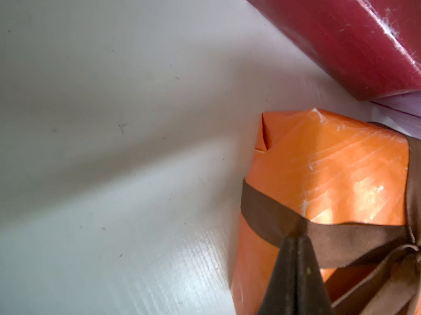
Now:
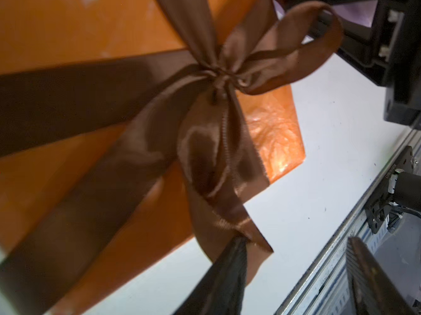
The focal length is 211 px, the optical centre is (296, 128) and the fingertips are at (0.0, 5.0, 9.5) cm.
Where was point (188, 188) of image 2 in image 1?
out of view
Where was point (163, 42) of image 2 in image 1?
[397, 218]
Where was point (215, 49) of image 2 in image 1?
out of view
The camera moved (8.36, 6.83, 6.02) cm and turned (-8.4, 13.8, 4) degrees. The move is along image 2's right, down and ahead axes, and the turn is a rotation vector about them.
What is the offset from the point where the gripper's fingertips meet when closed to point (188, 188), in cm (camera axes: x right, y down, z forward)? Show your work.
Match in image 1: out of view, so can't triangulate
Depth by eye ≈ 9.3 cm
Right of the camera ≈ -4.8 cm
Down from the camera ≈ 2.5 cm
Offset = (right, down, depth) - fingertips = (-4.8, 2.5, 9.3) - (0.0, 5.0, 9.5) = (-4.8, -2.5, -0.2) cm
Is that point where the fingertips would close? no
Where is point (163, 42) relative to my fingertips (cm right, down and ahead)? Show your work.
Match in image 1: (397, 218)
Lens distortion: small
Without the rotation = (397, 218) rotated by (8.4, -13.8, -4) degrees = (341, 173)
Disparity in x = 341 - 163 = 178 px
Pixels from centre = 341 - 296 = 45 px
Depth = (focal length * move right - pixels from centre * move ahead) / disparity = (211 * 8.36 - 45 * 6.02) / 178 = (1763.96 - 270.9) / 178 = 1493.06 / 178 = 8.4 cm
Right of the camera ≈ -5.3 cm
Down from the camera ≈ -3.2 cm
Offset = (right, down, depth) - fingertips = (-5.3, -3.2, 8.4) - (0.0, 5.0, 9.5) = (-5.3, -8.2, -1.1) cm
Is that point where the fingertips would close? no
